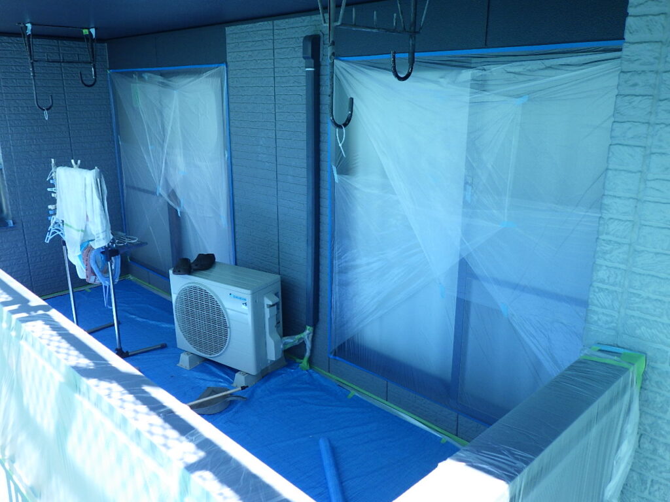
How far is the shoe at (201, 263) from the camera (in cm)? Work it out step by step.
Opposite edges: (191, 262), (215, 262)
Physical size across the view ≈ 15.9 cm
Size in pixels = 215 - 191 = 24 px
Focal length ≈ 540 px
Depth = focal length · physical size / size in pixels = 540 · 15.9 / 24 = 357.8 cm
